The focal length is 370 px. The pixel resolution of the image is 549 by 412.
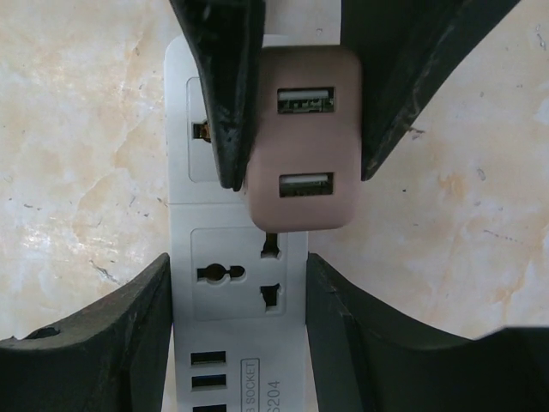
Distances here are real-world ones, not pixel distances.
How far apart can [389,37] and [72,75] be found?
0.127 meters

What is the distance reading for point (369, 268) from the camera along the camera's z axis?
170mm

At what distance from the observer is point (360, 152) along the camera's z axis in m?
0.082

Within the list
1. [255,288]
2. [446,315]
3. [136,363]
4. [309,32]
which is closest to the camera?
[136,363]

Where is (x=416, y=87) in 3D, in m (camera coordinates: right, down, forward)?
(0.024, -0.021, 0.065)

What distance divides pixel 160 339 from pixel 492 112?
0.164 m

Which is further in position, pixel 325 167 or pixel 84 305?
pixel 84 305

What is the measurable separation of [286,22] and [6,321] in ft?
0.563

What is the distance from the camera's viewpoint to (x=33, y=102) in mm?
140

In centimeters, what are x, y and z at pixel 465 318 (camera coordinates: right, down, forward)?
(9.1, 5.4, 18.1)

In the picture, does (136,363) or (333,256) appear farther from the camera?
(333,256)

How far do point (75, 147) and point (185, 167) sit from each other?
0.192 feet

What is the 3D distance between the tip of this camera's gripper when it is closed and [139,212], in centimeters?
4.8

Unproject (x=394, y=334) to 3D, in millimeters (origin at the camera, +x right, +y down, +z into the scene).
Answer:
(22, 24, 70)

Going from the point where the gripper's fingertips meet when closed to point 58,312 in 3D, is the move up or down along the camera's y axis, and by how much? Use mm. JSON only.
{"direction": "down", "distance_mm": 24}

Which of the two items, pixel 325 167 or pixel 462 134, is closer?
pixel 325 167

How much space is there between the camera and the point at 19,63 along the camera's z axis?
0.138 meters

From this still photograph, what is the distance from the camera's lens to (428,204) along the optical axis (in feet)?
0.557

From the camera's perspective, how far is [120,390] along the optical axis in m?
0.077

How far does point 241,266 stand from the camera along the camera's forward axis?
0.423 ft

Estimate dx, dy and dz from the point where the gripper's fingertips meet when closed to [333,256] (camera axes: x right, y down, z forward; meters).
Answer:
(0.038, 0.001, 0.019)

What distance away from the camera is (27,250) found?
14.8 centimetres

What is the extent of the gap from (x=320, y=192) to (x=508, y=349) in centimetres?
4.9

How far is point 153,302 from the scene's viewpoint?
102 millimetres

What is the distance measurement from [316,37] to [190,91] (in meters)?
0.065

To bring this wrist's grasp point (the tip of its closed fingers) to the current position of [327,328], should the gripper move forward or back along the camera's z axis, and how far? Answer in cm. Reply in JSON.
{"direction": "back", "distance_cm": 4.3}

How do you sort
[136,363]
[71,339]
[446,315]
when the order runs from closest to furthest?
[71,339] < [136,363] < [446,315]
